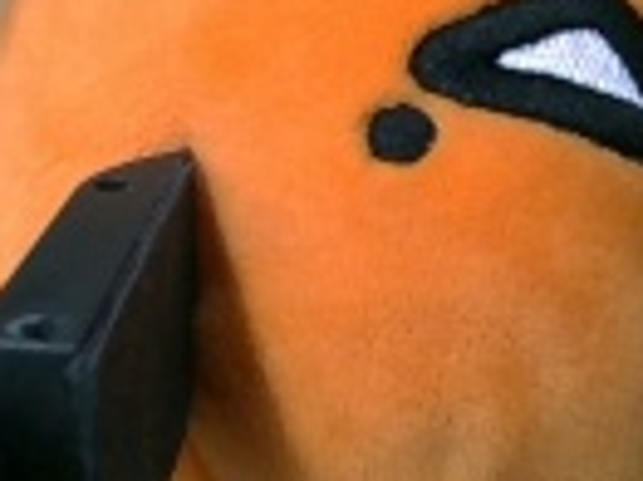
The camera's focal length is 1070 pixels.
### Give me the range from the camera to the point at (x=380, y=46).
about 9.0cm

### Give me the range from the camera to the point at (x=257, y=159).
about 9.0cm

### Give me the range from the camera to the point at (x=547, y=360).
about 8.8cm

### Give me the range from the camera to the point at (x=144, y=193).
about 8.6cm

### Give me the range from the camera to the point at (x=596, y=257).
about 8.7cm

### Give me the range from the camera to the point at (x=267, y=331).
about 8.9cm

